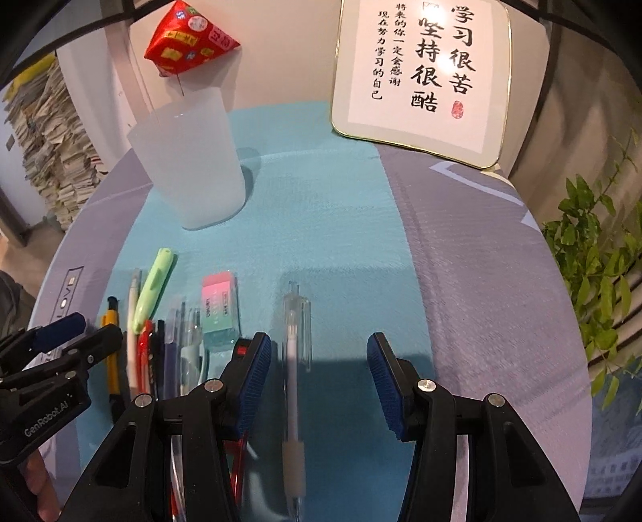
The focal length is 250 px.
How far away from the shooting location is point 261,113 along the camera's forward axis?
311 millimetres

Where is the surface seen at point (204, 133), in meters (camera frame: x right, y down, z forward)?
(-0.072, -0.088, 0.125)

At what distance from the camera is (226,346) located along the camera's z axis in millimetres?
130

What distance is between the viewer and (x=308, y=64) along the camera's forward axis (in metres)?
0.40

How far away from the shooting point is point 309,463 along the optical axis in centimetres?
9.5

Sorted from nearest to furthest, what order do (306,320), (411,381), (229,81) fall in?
1. (411,381)
2. (306,320)
3. (229,81)

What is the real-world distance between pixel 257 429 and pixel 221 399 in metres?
0.05

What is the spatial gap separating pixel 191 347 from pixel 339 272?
0.10m

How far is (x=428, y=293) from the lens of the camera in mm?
142

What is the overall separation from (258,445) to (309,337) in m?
0.07

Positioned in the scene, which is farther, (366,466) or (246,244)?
(246,244)

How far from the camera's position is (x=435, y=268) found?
151mm

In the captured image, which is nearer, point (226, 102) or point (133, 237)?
point (133, 237)

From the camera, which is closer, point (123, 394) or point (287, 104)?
point (123, 394)

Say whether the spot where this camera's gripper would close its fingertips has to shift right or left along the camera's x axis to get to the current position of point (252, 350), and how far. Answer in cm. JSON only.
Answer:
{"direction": "left", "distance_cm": 2.9}

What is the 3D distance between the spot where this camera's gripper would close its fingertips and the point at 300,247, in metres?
0.07

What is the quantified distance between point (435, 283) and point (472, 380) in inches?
2.55

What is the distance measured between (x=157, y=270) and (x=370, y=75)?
0.27m

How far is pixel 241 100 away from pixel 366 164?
0.48 metres

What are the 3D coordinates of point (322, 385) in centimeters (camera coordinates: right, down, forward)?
(0.2, 5.7, 11.8)

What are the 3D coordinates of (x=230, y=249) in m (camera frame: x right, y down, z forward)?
(-0.064, -0.018, 0.170)

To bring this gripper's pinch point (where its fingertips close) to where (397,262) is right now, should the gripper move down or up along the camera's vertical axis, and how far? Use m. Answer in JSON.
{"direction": "up", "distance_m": 0.044}

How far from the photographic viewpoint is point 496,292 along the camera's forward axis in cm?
13.7

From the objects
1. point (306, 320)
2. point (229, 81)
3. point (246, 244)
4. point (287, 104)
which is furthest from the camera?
point (229, 81)

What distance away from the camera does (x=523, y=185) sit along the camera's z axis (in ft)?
1.91

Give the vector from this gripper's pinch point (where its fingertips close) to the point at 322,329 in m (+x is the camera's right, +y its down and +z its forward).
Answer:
(0.001, -0.006, 0.006)

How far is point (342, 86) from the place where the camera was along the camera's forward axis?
210 millimetres
